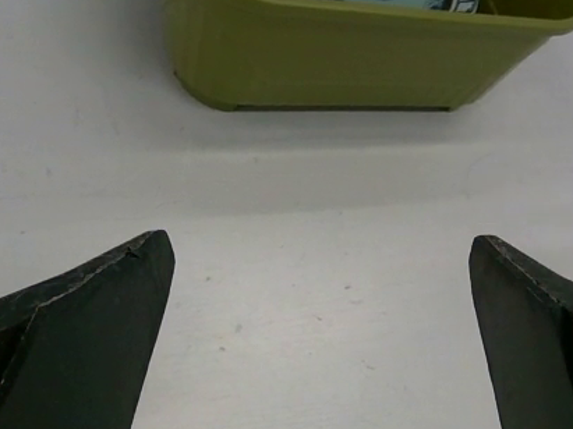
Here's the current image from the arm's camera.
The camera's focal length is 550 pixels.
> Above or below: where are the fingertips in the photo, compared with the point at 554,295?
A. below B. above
B. above
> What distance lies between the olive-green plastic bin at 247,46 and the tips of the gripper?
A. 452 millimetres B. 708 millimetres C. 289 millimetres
C. 289 millimetres
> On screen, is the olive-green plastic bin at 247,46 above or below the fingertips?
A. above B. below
A. above
